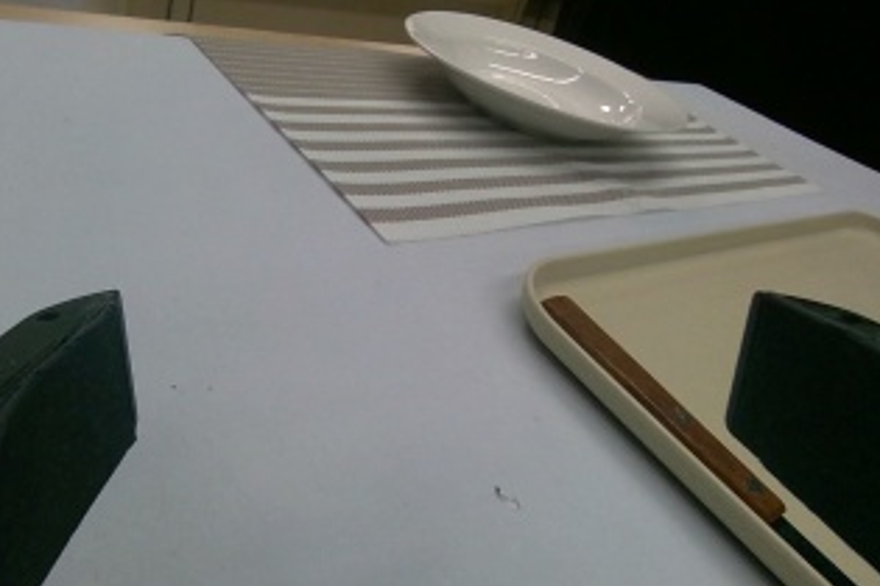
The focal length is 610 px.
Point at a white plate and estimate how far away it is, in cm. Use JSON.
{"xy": [546, 85], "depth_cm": 49.0}
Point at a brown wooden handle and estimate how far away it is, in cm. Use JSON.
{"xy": [565, 311], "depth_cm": 22.2}
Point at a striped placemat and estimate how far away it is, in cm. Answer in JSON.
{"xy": [434, 168], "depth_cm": 33.0}
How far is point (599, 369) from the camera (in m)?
0.20
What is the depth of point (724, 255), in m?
0.33
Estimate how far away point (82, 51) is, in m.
0.34
